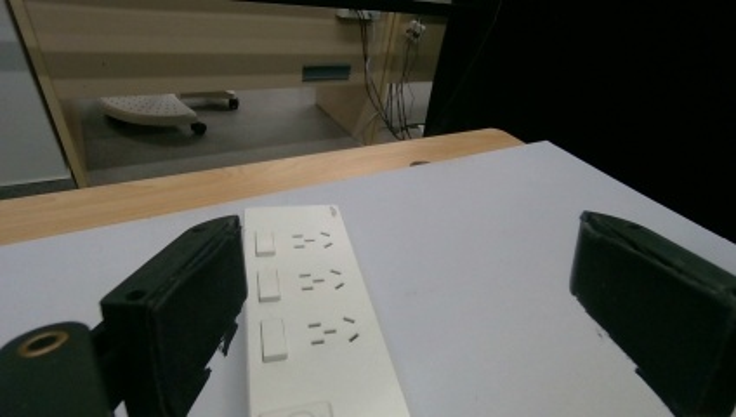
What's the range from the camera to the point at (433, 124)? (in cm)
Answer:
162.6 cm.
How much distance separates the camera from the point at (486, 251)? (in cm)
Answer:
37.5 cm.
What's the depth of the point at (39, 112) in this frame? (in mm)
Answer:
1089 mm.
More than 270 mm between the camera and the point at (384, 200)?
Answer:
Yep.
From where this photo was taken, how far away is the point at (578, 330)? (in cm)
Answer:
31.0 cm.
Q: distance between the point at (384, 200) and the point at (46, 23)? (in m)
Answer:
1.170 m.
